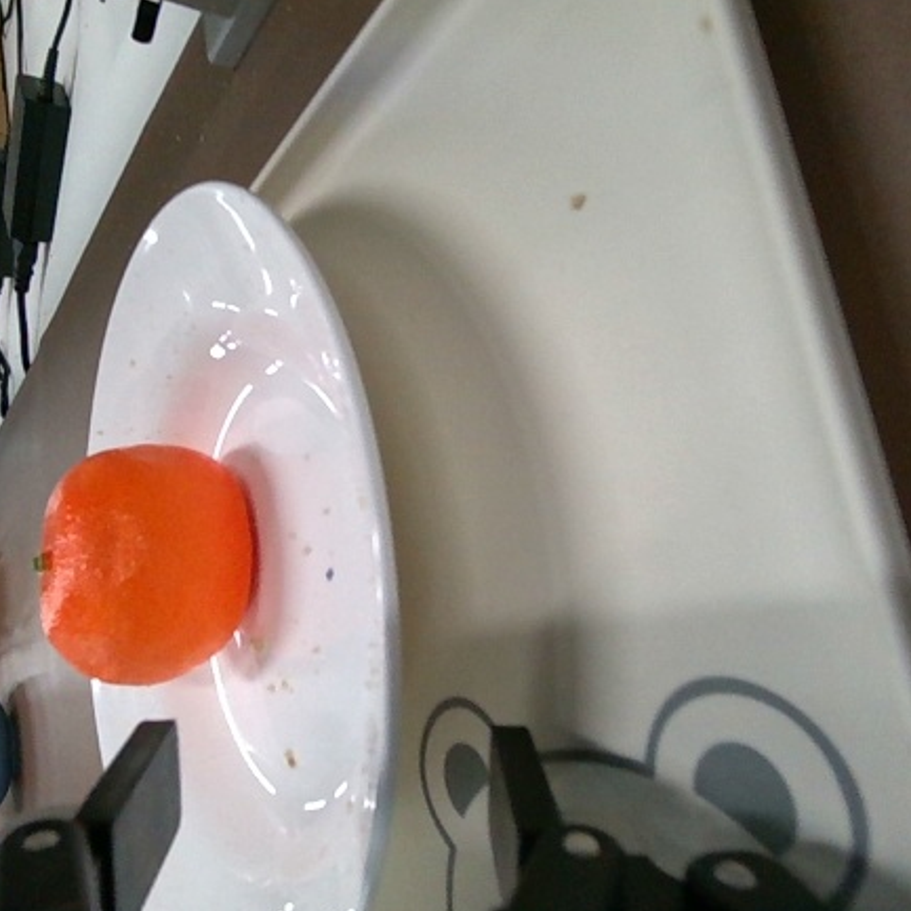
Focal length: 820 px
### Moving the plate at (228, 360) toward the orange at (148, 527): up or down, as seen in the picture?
down

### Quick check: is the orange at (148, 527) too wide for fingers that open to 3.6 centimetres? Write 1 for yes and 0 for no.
1

